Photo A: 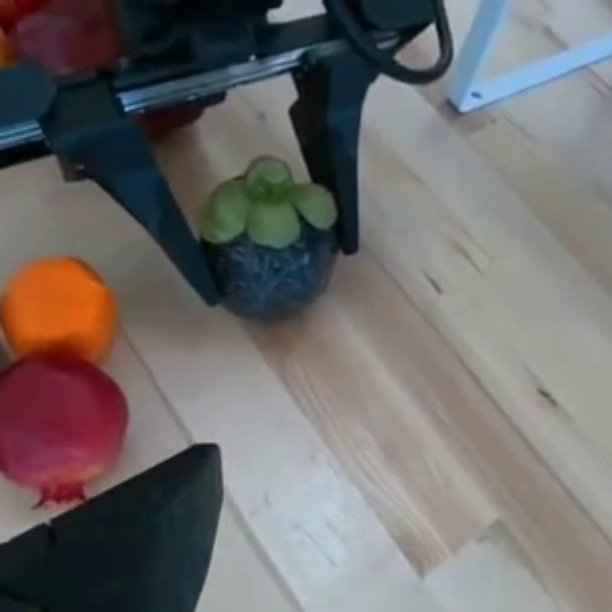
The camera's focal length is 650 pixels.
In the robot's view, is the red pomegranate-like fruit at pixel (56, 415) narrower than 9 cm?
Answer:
Yep.
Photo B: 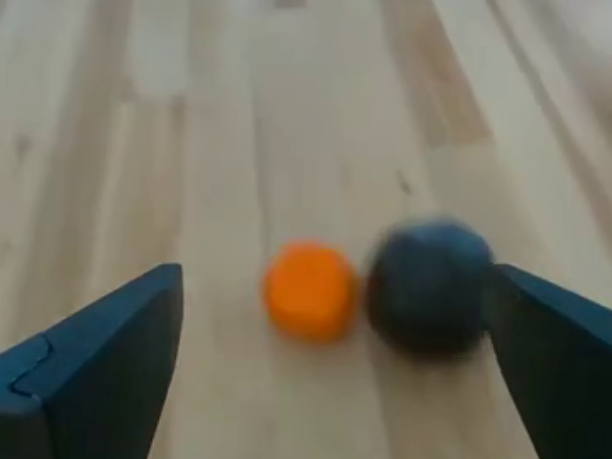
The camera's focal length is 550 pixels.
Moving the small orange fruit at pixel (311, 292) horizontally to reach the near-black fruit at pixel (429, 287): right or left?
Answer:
Right.
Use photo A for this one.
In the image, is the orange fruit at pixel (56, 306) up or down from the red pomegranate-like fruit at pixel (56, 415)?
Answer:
Up.
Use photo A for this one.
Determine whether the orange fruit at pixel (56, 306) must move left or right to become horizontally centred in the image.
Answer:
Right.
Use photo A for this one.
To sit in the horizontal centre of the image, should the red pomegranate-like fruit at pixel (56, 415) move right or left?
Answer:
Right.
